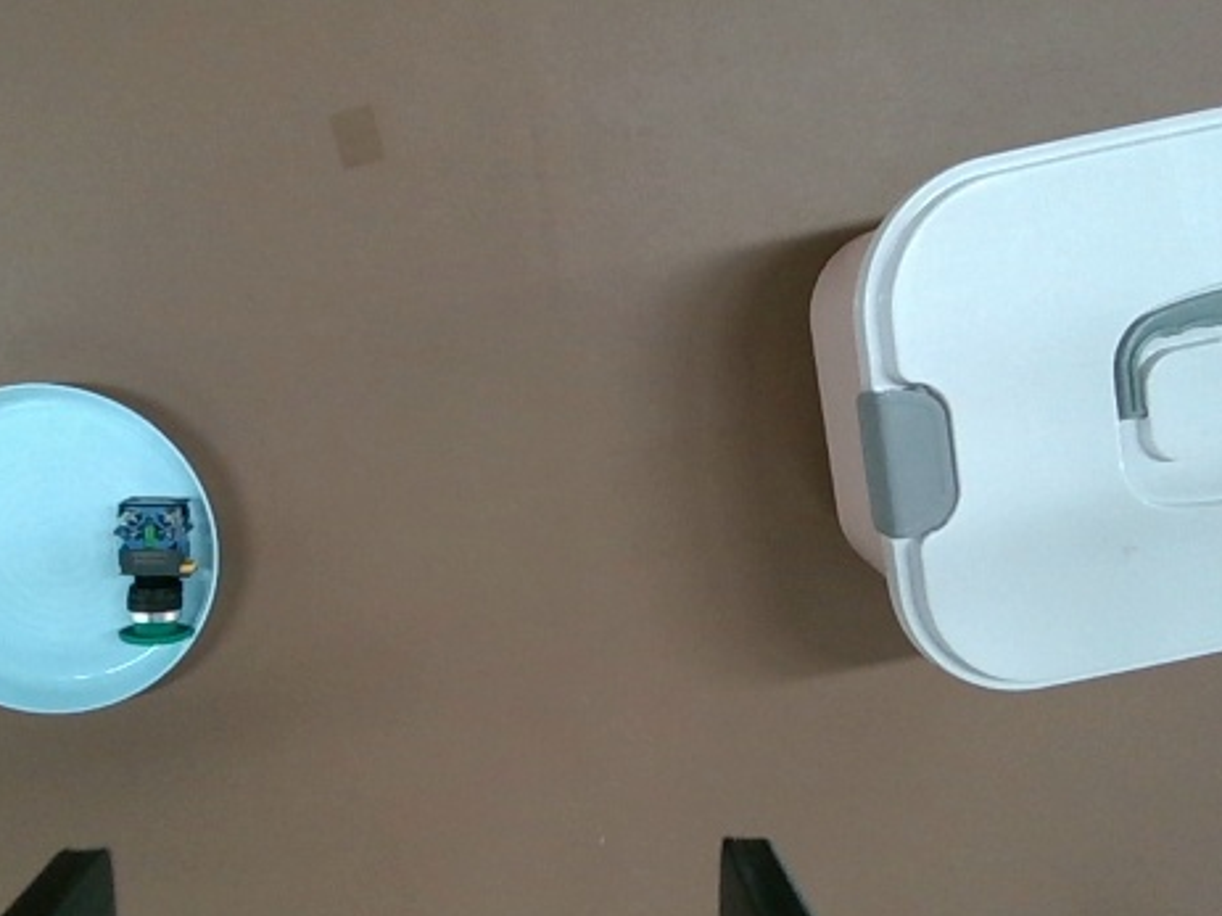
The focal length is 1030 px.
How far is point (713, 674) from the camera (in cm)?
60.6
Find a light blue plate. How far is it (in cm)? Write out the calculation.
Pixel: (1, 587)
Endpoints: (46, 386), (46, 711)
Size in the image = 711 - 386 = 325 px
Real size ~ 18.2 cm
Depth = focal length * real size / size in the image = 1030 * 18.2 / 325 = 57.7 cm
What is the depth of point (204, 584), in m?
0.570
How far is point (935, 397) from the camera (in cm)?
43.5
